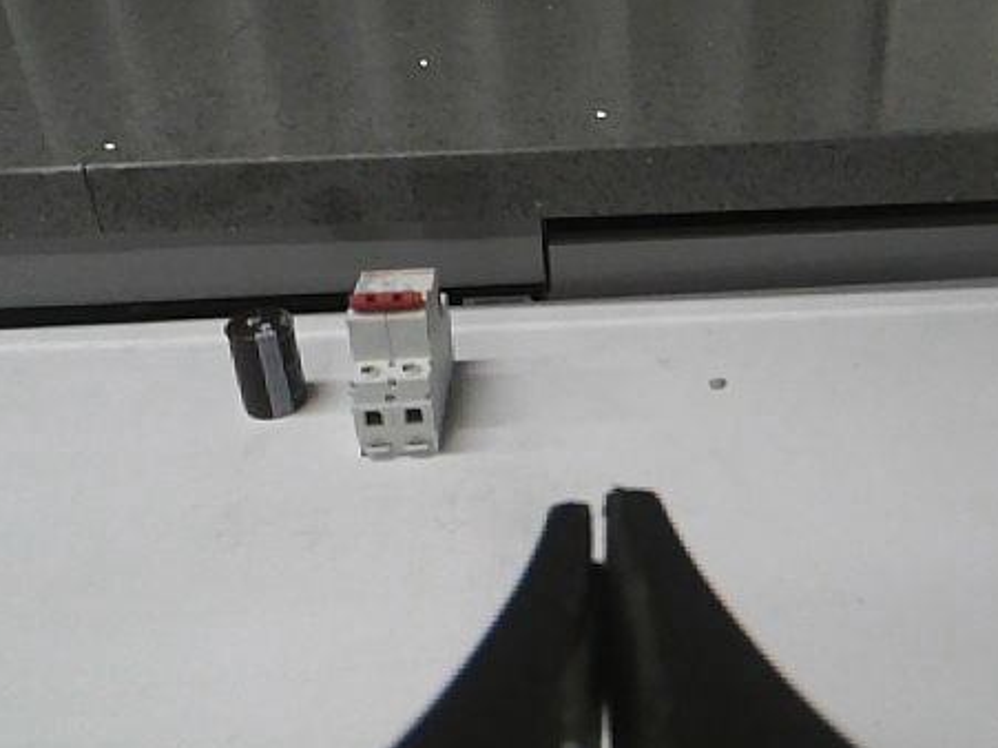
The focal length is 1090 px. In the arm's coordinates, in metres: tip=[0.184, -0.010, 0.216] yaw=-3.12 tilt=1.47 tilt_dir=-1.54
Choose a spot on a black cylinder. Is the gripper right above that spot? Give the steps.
Black cylinder: pixel (260, 333)
Where the gripper would land: below the image
Offset right in the image ≈ -0.169 m
Offset up in the image ≈ 0.342 m
Image right, in the arm's axes = (cos(yaw), sin(yaw)) = (cos(-3.12), sin(-3.12)) = (-1.000, -0.022)
Image up, in the arm's axes = (-sin(yaw), cos(yaw)) = (0.022, -1.000)
Move = offset right × image right + offset up × image up = -0.169 × (-1.000, -0.022) + 0.342 × (0.022, -1.000) = (0.177, -0.338) m
Goal = tip + move = (0.184, -0.010) + (0.177, -0.338) = (0.361, -0.348) m
Length of the move = √(0.177² + (-0.338)²) = 0.382 m
Lined up (within 0.02 m)? 0.382 ≥ 0.02, so no
